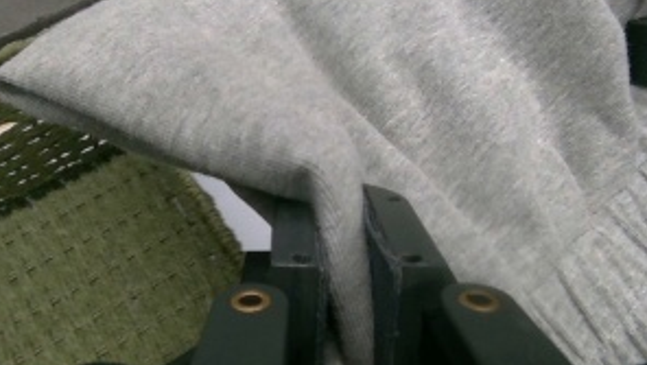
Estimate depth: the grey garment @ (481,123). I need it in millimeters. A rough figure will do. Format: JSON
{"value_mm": 127}

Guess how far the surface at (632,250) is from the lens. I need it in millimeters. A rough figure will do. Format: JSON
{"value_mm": 153}

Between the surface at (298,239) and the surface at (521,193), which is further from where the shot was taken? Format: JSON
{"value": "surface at (521,193)"}

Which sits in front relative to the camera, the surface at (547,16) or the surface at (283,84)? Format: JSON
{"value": "surface at (283,84)"}

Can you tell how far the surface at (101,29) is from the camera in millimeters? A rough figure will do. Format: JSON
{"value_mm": 88}

